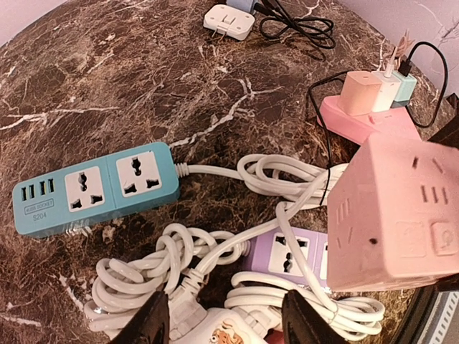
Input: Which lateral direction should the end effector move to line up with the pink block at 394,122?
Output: right
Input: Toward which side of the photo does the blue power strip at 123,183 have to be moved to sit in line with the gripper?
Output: right
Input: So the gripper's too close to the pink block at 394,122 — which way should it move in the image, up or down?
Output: down
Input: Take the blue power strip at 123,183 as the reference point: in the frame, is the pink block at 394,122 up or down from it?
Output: up
